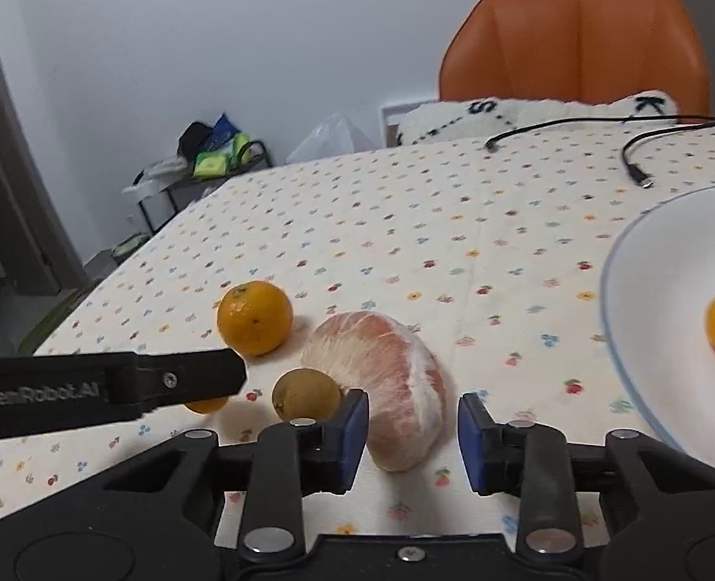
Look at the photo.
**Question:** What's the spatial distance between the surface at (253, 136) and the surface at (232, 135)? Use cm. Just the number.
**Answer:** 8.8

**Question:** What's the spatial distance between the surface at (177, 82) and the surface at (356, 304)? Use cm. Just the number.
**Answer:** 198.9

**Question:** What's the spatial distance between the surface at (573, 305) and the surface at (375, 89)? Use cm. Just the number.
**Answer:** 161.3

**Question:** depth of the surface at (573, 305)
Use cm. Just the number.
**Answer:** 21.0

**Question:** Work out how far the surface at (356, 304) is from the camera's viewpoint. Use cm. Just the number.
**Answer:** 26.2

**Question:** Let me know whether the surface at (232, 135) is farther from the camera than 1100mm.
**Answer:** yes

